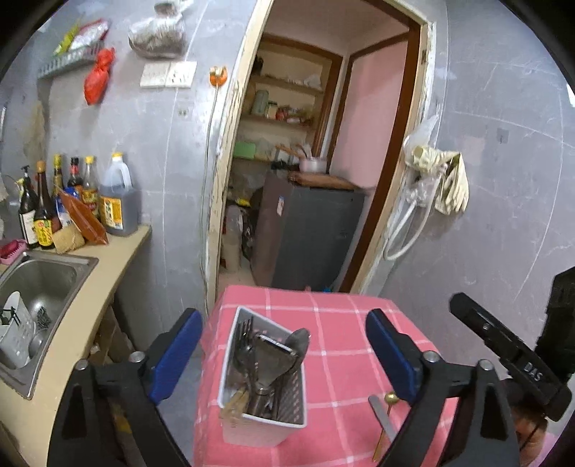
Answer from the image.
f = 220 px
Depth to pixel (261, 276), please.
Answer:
I'd estimate 156.1 cm.
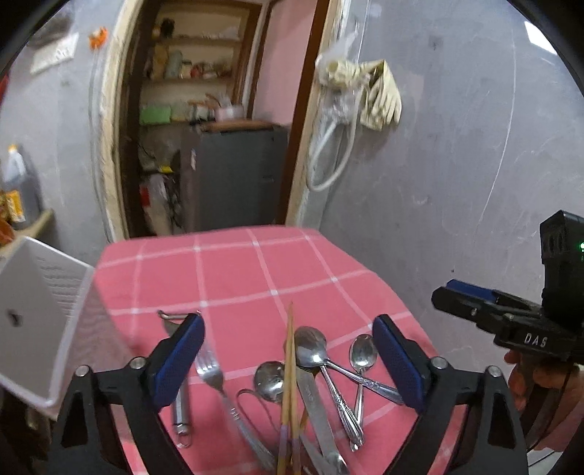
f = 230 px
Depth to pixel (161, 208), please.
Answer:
I'd estimate 141.1 cm.
